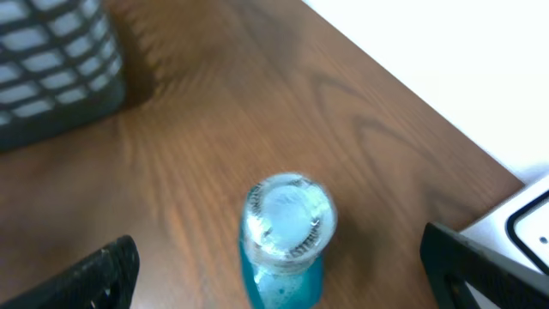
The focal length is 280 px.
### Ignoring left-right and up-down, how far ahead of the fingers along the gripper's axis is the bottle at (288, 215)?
Approx. 0.006 m.

